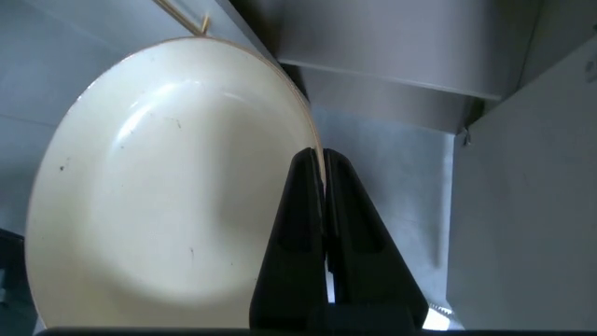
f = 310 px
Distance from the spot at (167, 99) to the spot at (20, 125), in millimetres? 602
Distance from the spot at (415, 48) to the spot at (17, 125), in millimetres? 727
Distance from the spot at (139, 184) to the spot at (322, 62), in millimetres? 435
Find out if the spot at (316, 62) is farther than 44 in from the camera No
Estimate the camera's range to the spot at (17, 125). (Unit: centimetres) 56.1
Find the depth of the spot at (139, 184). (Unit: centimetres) 17.0
